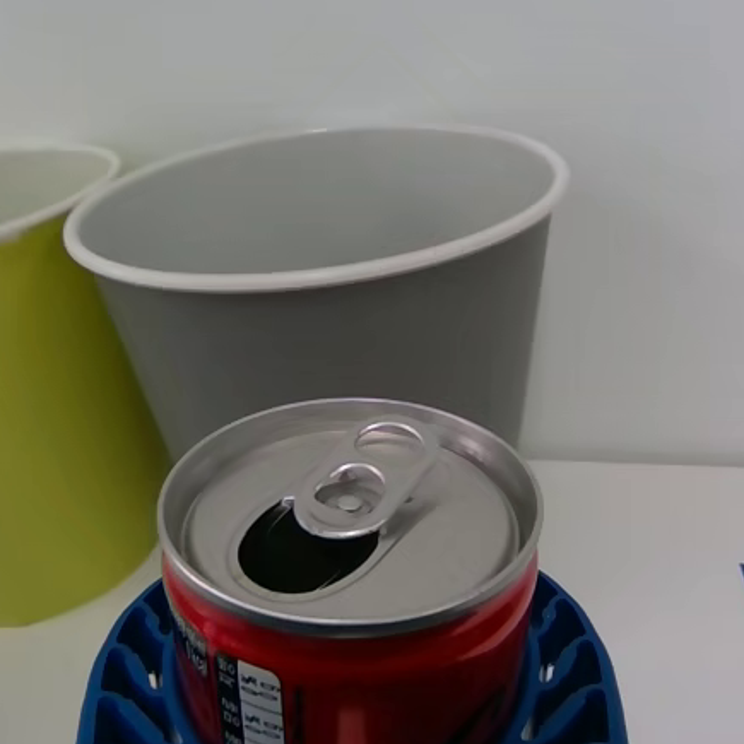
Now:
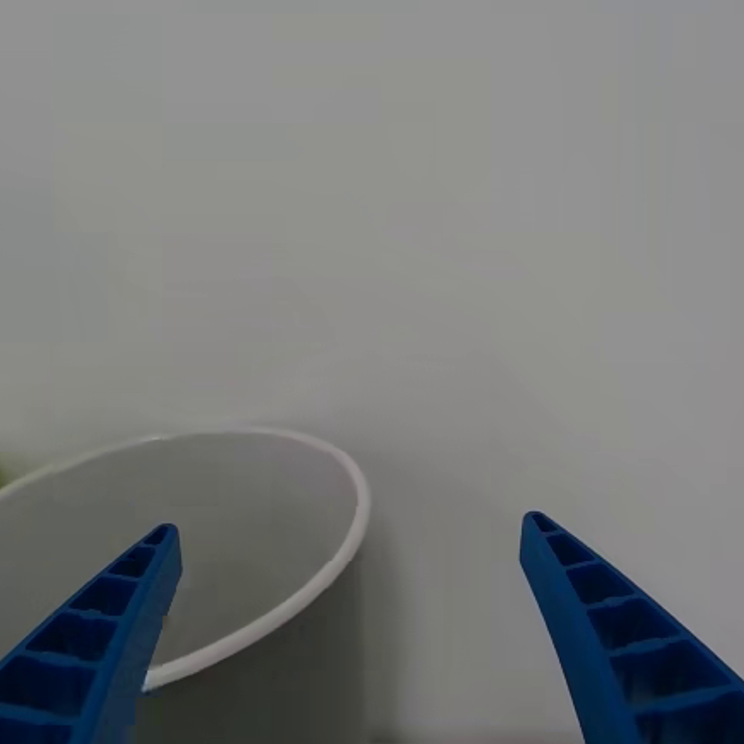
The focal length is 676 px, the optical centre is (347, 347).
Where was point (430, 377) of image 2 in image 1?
[597, 61]
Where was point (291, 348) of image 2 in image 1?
[445, 24]
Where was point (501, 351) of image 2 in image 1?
[684, 29]
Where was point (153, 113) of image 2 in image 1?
out of view
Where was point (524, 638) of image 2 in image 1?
[644, 360]
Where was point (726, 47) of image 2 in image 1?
out of view
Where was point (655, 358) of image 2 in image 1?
out of view
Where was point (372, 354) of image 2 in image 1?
[535, 32]
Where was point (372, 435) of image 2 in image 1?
[521, 131]
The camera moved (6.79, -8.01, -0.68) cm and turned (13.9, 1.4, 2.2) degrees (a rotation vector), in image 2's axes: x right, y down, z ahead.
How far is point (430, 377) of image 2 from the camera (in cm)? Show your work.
In image 1: (597, 61)
Lens distortion: small
Corrected for the turn = (597, 61) rotated by (-13.9, -1.4, -2.2) degrees = (555, 233)
Parallax in y = 233 - 377 = -144 px
Pixels from centre = 233 - 347 = -114 px
Depth = (focal length * move down - pixels from centre * move ahead) / parallax = (676 * (-8.01) - (-114) * (-0.68)) / (-144) = (-5414.76 - 77.52) / (-144) = -5492.28 / (-144) = 38.1 cm
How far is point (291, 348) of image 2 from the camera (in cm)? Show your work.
In image 1: (445, 24)
Lens distortion: small
Corrected for the turn = (445, 24) rotated by (-13.9, -1.4, -2.2) degrees = (413, 206)
Parallax in y = 206 - 348 = -142 px
Pixels from centre = 206 - 347 = -141 px
Depth = (focal length * move down - pixels from centre * move ahead) / parallax = (676 * (-8.01) - (-141) * (-0.68)) / (-142) = (-5414.76 - 95.88) / (-142) = -5510.64 / (-142) = 38.8 cm
